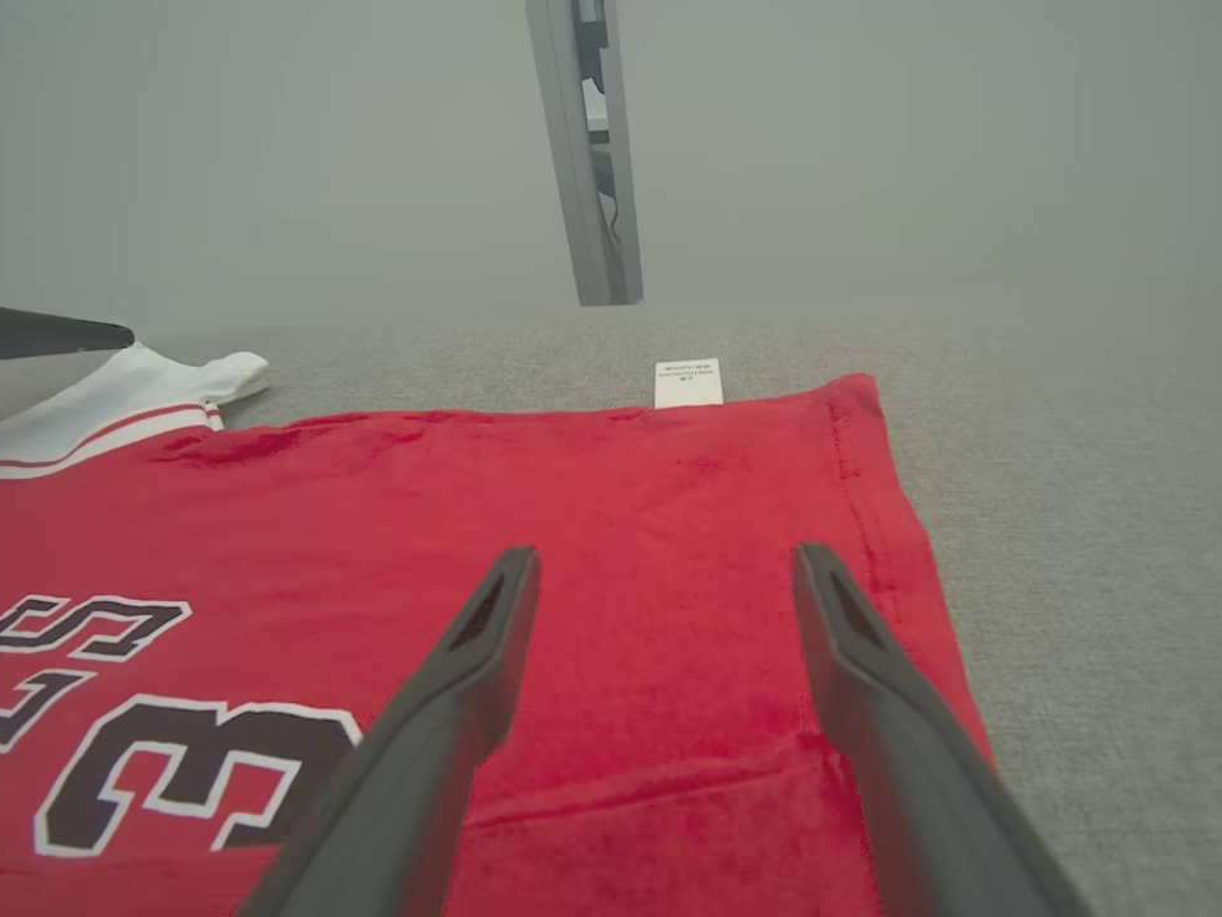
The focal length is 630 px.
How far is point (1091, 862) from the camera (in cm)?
11.9
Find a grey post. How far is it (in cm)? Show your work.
Pixel: (577, 153)
Endpoints: (551, 155), (629, 147)
Apparent size = sqrt((629 - 551)**2 + (155 - 147)**2) = 78 px
True size ~ 7.3 cm
Depth = focal length * true size / apparent size = 630 * 7.3 / 78 = 59.0 cm
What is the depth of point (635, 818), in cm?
12.3
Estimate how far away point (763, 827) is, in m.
0.119
